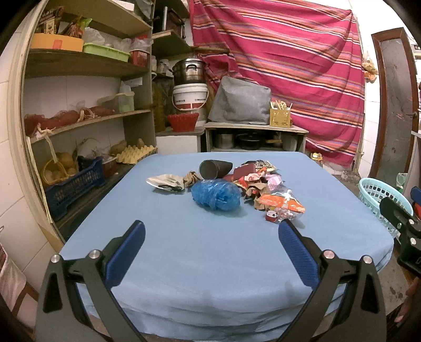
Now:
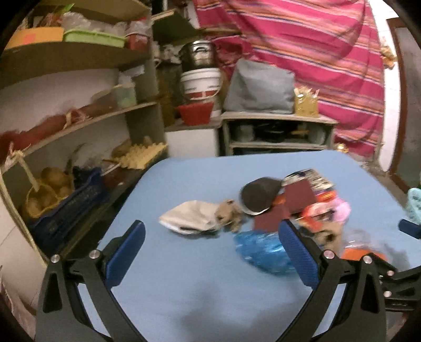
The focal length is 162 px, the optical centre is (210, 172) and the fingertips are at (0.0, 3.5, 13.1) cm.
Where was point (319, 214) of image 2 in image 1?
[253, 180]
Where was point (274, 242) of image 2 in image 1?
[209, 184]
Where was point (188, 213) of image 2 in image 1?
[165, 179]
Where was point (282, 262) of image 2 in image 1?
[213, 197]
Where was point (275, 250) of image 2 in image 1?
[210, 187]
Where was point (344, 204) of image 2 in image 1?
[277, 177]
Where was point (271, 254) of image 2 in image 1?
[207, 190]
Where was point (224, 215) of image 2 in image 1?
[187, 179]
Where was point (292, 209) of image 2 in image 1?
[235, 179]
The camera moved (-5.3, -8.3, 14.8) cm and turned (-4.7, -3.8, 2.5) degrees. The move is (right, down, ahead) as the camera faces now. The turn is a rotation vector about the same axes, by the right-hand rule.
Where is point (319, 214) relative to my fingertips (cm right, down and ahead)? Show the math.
In image 1: (253, 180)
Lens distortion: too large to triangulate
Depth by eye ≈ 20.9 cm
Right of the camera ≈ 17.3 cm
Down from the camera ≈ 6.6 cm
Offset = (right, down, depth) − fingertips = (17.3, 6.6, 20.9) − (0.0, 3.5, 13.1) = (17.3, 3.1, 7.8) cm
Between the fingers? no
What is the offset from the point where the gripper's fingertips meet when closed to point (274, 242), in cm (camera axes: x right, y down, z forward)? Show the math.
In image 1: (209, 184)
Lens distortion: too large to triangulate
Depth by eye ≈ 16.1 cm
Right of the camera ≈ 7.2 cm
Down from the camera ≈ 7.9 cm
Offset = (right, down, depth) − fingertips = (7.2, 7.9, 16.1) − (0.0, 3.5, 13.1) = (7.2, 4.4, 3.0) cm
Between the fingers? no
